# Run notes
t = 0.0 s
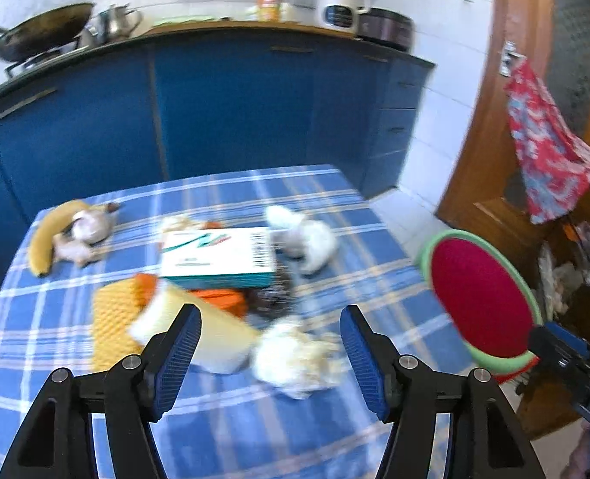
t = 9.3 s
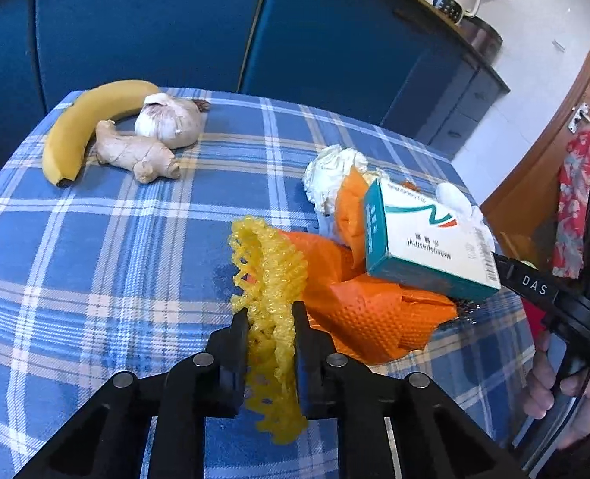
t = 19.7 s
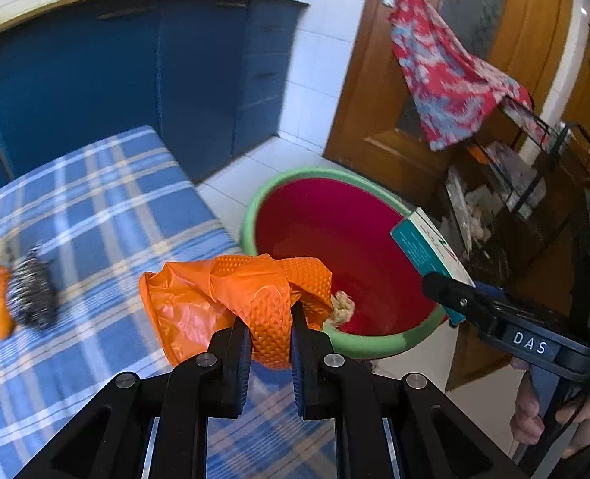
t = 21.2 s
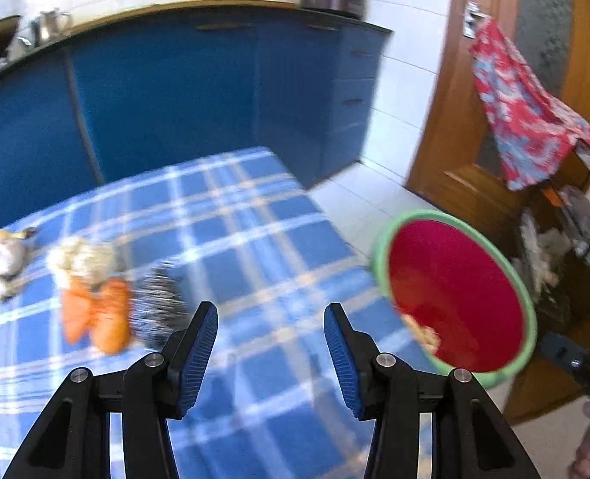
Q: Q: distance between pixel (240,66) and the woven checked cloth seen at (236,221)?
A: about 53.5 centimeters
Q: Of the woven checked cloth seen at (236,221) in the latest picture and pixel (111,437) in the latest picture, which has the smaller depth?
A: pixel (111,437) in the latest picture
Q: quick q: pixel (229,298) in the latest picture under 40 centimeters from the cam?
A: yes
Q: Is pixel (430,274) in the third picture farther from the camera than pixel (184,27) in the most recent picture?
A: no
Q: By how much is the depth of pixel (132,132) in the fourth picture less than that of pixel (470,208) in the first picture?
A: 68.4 centimeters
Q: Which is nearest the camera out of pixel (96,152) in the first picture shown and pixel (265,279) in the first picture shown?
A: pixel (265,279) in the first picture shown
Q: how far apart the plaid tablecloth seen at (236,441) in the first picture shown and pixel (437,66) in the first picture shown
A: about 149.7 centimeters
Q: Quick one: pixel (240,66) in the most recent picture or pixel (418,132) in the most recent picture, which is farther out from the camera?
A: pixel (418,132) in the most recent picture
